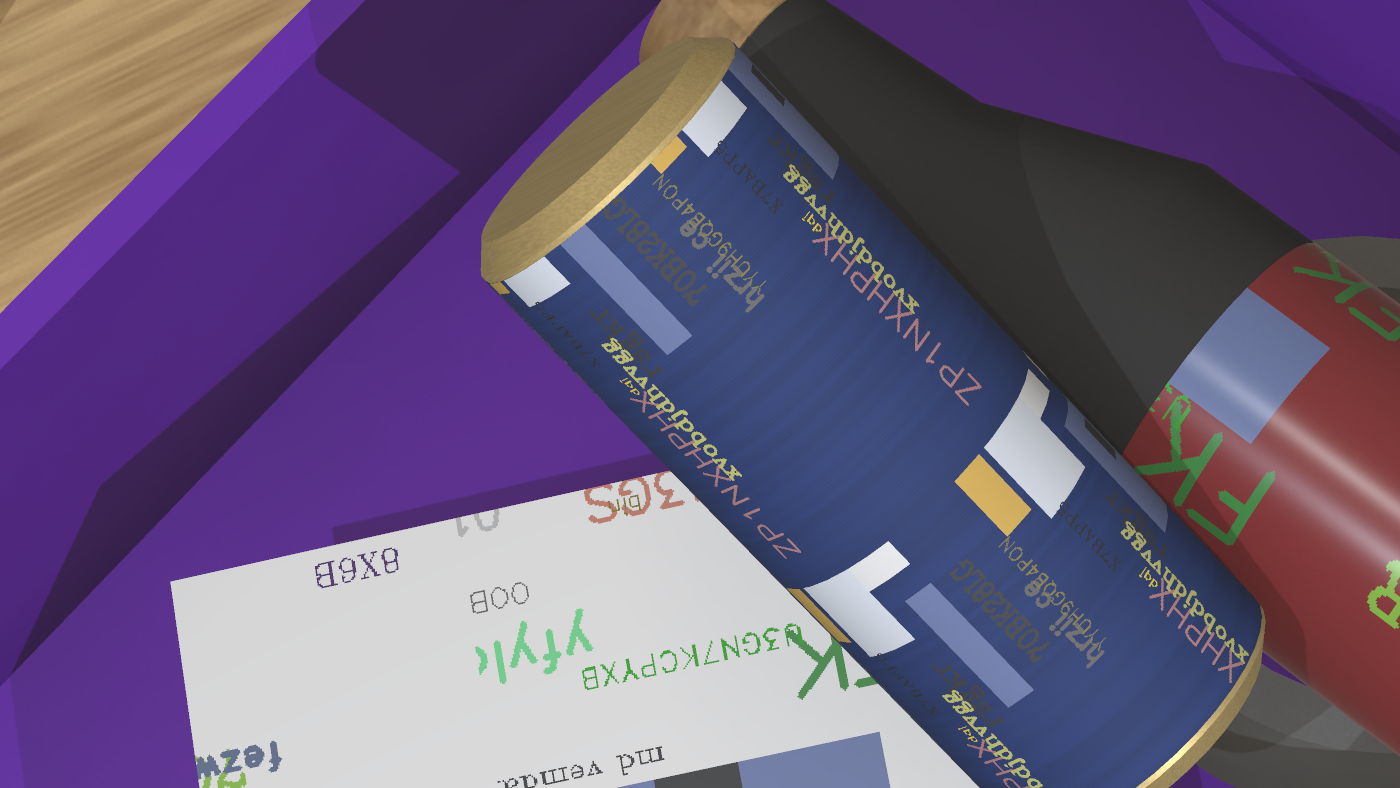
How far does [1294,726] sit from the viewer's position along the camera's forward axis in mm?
688

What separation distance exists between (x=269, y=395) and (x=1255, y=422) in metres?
0.20

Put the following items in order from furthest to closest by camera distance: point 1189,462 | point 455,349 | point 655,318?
point 455,349
point 1189,462
point 655,318

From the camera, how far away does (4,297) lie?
0.77 metres

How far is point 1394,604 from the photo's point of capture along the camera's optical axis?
0.63 meters

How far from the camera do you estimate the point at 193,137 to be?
2.139 ft

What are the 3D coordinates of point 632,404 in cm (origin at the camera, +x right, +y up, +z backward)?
(-1.0, -0.2, -61.0)

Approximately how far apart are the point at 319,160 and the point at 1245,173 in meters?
0.19

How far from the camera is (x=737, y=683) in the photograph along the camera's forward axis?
667mm

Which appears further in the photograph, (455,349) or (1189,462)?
(455,349)

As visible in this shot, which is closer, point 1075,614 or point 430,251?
point 1075,614

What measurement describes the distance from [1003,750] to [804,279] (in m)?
0.08

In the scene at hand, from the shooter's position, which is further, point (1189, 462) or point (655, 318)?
point (1189, 462)

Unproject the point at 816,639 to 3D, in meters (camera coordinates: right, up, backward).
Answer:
(0.019, -0.041, -0.667)

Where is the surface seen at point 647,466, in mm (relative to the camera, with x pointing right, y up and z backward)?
(-10, -14, -755)

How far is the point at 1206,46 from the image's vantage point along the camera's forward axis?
780 mm

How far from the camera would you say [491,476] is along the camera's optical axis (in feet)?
2.48

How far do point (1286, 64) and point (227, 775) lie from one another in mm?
254

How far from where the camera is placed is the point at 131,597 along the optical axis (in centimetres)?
74.9

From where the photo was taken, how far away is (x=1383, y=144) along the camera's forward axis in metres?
0.77

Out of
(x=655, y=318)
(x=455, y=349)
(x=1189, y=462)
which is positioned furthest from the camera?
(x=455, y=349)

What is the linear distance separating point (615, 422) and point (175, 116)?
4.26 inches

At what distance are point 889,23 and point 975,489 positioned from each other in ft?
0.65
